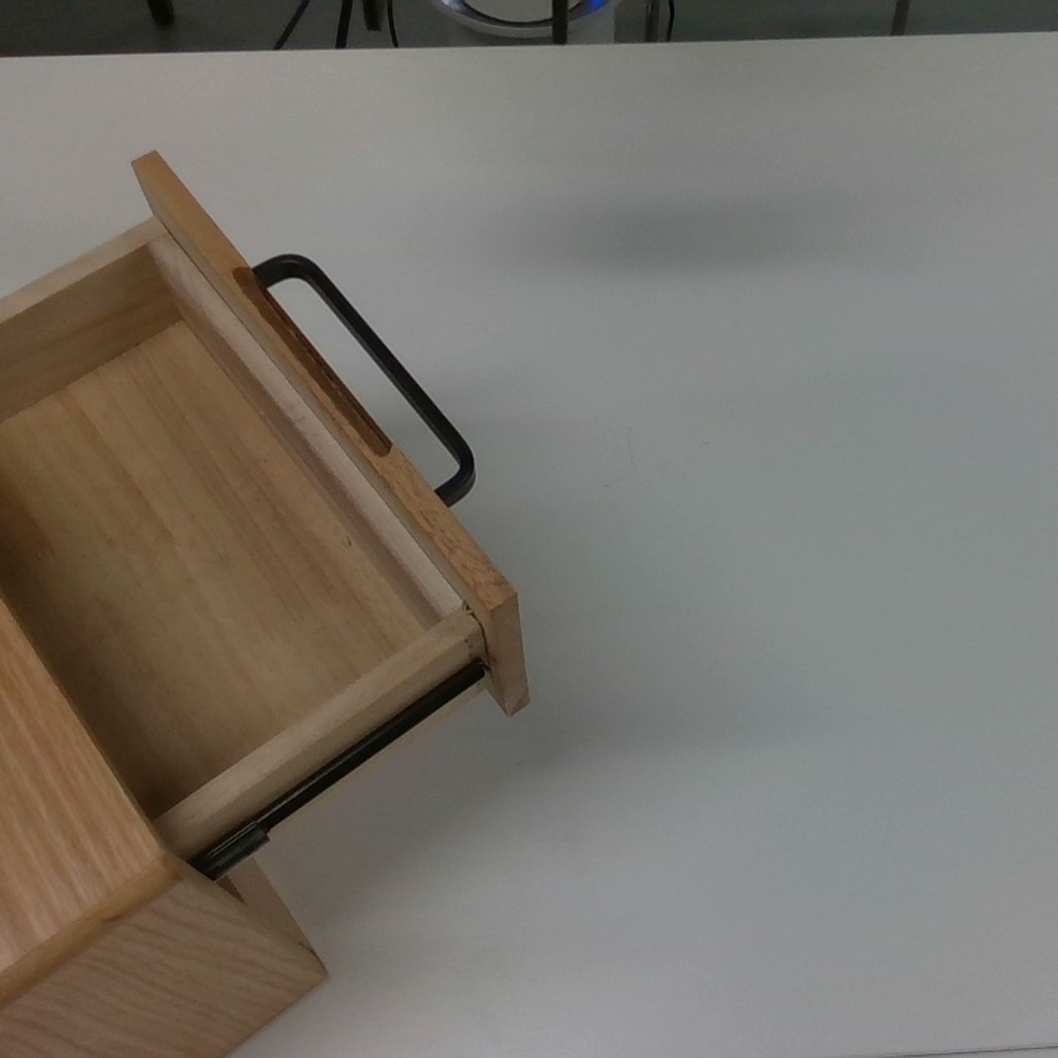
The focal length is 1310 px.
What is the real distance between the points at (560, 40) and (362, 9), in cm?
9.9
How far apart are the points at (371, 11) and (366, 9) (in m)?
0.002
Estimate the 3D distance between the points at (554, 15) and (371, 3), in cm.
9.0
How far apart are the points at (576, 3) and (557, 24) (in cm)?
1.4
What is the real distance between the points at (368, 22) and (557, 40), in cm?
9.4
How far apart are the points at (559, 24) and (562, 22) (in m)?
0.002
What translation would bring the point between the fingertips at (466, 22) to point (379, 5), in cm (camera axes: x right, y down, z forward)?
-4.2, -0.6, -0.7
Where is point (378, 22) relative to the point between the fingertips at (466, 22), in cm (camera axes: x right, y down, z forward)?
-4.3, 0.3, -0.9
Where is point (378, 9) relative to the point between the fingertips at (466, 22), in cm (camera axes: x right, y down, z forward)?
-4.2, -0.2, -1.1
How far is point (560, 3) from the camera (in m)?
0.63
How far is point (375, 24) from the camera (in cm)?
65.2
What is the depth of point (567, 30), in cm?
65.2
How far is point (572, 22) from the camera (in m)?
0.65
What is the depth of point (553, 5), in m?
0.63
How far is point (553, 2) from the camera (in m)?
0.63
